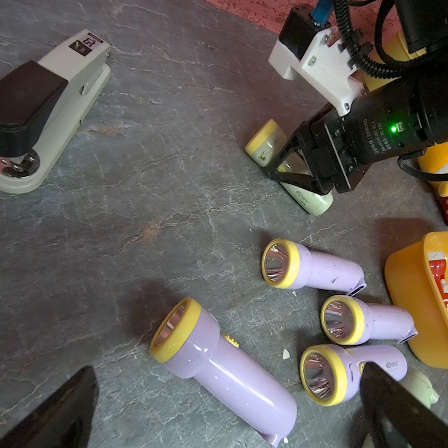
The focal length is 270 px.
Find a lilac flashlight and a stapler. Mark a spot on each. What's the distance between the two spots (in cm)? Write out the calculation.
Lilac flashlight: at (199, 352), depth ~ 17.6 cm
Stapler: at (31, 110), depth ~ 16.3 cm
Offset across the image ~ 17.7 cm
Depth offset = 17.6 - 16.3 = 1.3 cm
Total distance = sqrt(offset across the image**2 + depth offset**2) = sqrt(17.7**2 + 1.3**2) = 17.7 cm
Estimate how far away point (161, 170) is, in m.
0.262
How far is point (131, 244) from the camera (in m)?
0.222
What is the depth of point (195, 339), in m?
0.176
